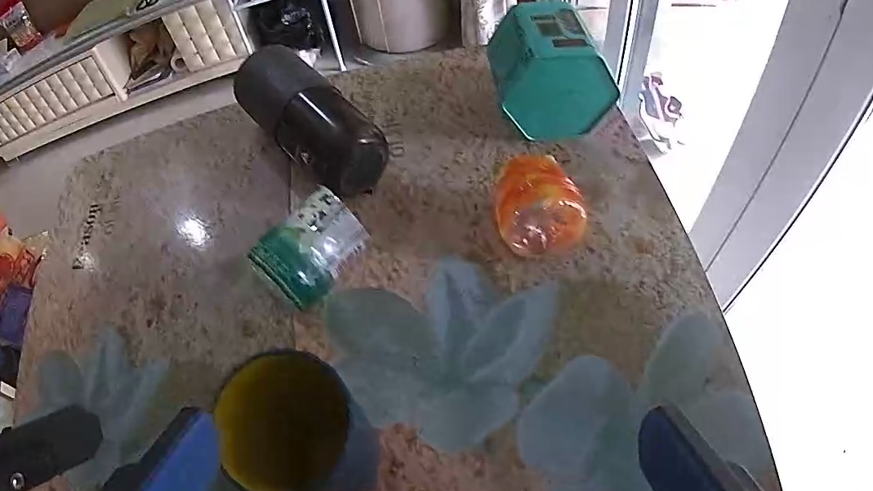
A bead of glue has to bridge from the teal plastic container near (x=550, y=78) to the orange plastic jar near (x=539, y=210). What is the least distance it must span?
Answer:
around 6.9cm
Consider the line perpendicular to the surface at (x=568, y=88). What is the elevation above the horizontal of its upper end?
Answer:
around 0°
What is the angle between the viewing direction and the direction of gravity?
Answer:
around 33°
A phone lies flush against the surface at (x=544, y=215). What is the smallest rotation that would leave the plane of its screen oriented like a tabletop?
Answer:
around 80°
